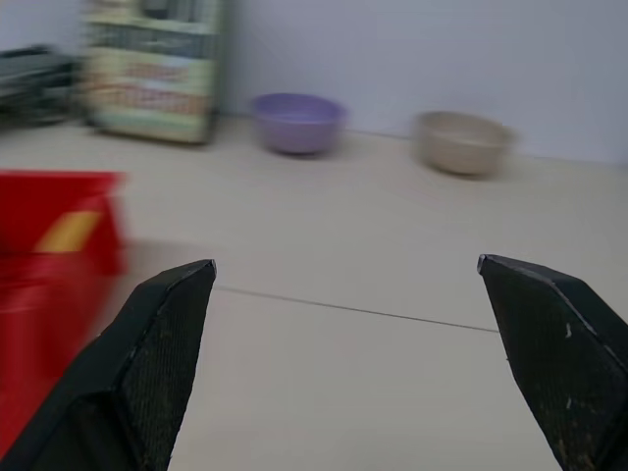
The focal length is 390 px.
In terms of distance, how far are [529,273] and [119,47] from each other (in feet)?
1.874

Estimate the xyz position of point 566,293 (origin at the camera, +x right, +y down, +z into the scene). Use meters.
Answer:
(0.048, 0.011, 0.072)

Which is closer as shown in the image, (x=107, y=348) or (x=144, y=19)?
(x=107, y=348)

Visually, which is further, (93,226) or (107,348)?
(93,226)

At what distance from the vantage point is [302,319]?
10.90 inches

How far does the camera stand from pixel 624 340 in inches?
2.44

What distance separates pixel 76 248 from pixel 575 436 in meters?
0.227

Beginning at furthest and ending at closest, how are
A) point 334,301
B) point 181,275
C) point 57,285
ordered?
1. point 334,301
2. point 57,285
3. point 181,275

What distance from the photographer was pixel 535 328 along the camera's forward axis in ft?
0.257

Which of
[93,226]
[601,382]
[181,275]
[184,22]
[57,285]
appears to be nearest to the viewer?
[601,382]

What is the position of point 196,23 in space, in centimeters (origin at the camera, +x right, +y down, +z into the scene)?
(-14.1, -26.7, 48.1)

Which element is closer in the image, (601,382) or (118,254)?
(601,382)

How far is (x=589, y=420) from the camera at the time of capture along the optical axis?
0.064 metres

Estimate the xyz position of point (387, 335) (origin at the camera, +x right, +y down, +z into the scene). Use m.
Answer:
(0.054, 0.070, 0.270)

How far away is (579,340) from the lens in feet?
0.216

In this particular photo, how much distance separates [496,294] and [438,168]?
18.59 inches

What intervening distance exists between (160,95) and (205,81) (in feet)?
0.214

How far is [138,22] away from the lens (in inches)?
19.22

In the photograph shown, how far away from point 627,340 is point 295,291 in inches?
9.68

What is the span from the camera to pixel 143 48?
0.497m

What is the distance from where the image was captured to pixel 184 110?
0.508 metres

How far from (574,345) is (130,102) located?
1.861 ft

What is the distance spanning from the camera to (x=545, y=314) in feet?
0.248
